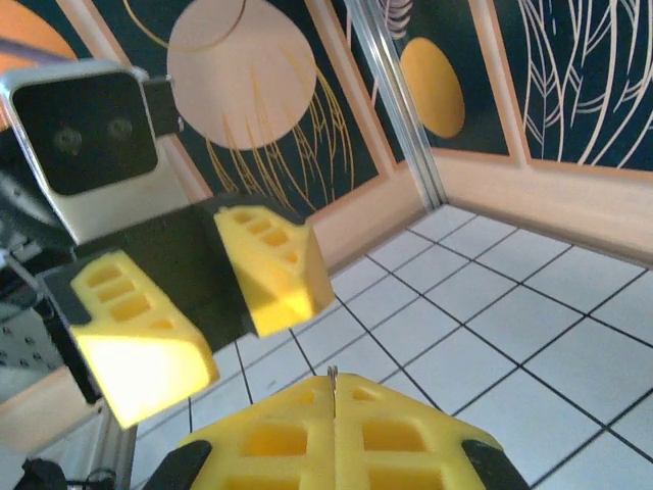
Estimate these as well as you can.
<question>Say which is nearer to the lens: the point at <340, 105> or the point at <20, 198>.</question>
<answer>point at <20, 198></answer>
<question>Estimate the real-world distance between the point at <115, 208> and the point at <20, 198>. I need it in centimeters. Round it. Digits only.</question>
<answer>7</answer>
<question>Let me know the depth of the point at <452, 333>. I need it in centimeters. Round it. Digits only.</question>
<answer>53</answer>
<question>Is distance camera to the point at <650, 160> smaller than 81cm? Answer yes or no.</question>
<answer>Yes</answer>
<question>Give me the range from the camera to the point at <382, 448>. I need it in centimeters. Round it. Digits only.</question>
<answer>7</answer>
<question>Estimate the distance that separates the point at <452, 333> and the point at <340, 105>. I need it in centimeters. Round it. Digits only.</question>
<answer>47</answer>
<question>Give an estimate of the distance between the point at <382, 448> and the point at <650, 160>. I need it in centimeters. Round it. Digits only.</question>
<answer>51</answer>
